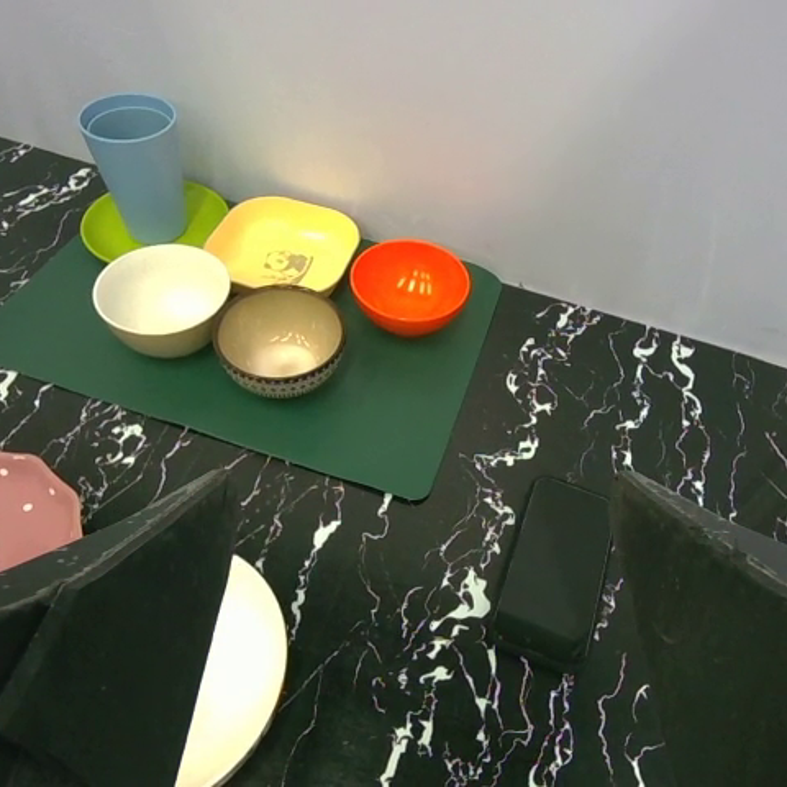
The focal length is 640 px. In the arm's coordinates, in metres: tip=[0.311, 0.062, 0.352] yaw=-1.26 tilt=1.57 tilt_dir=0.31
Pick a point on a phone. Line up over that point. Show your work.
Phone: at (548, 605)
Going straight down, the gripper lands at: (371, 771)
Gap right in the image ≈ 0.125 m
Gap up in the image ≈ 0.108 m
Image right, in the arm's axes = (cos(yaw), sin(yaw)) = (cos(-1.26), sin(-1.26)) = (0.306, -0.952)
Image up, in the arm's axes = (-sin(yaw), cos(yaw)) = (0.952, 0.306)
Move = gap right × image right + gap up × image up = 0.125 × (0.306, -0.952) + 0.108 × (0.952, 0.306) = (0.141, -0.086) m
Goal = tip + move = (0.311, 0.062) + (0.141, -0.086) = (0.452, -0.024) m
Length of the move = √(0.141² + (-0.086)²) = 0.165 m
Lined up already (within 0.02 m)? 0.165 ≥ 0.02, so no
